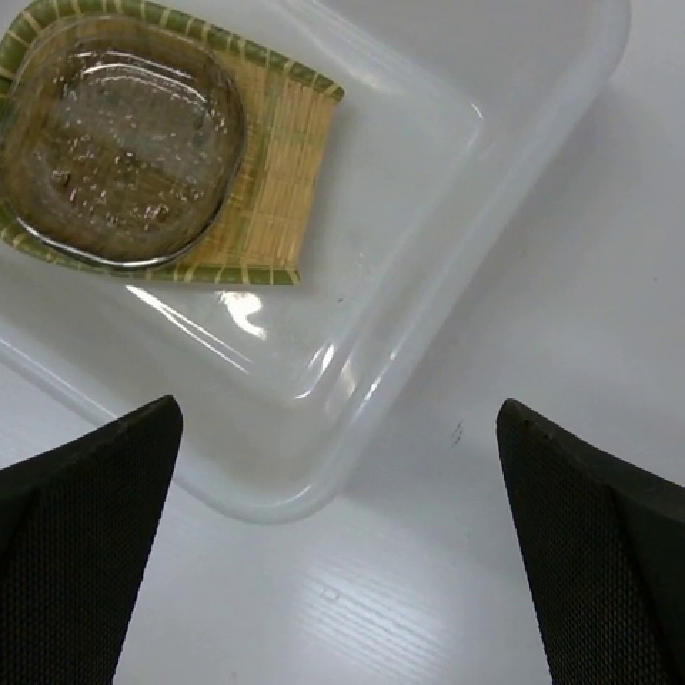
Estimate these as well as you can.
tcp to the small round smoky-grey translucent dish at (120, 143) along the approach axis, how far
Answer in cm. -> 23.5 cm
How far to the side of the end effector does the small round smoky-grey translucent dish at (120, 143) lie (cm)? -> left by 14.5 cm
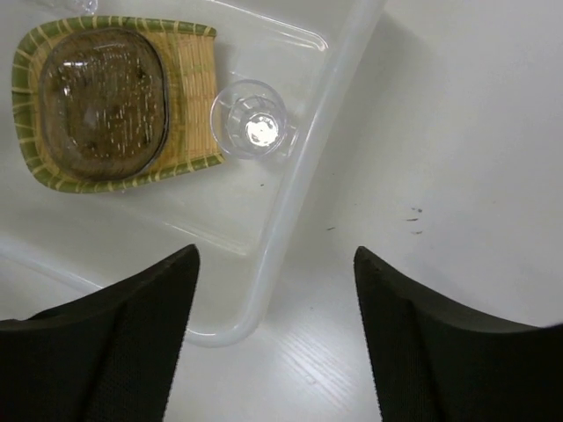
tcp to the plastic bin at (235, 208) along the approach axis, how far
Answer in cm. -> 15.2 cm
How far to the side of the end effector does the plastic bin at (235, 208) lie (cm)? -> left by 5.2 cm
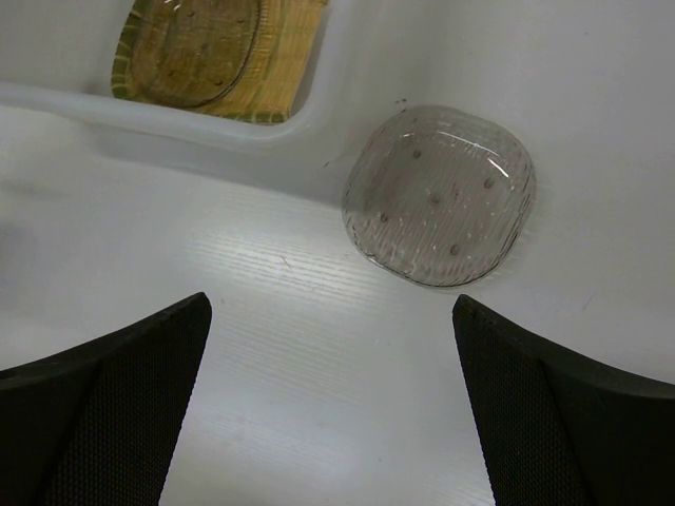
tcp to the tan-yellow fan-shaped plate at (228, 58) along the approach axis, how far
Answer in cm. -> 32.6 cm
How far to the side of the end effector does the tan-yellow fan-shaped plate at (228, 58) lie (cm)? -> left by 11.4 cm
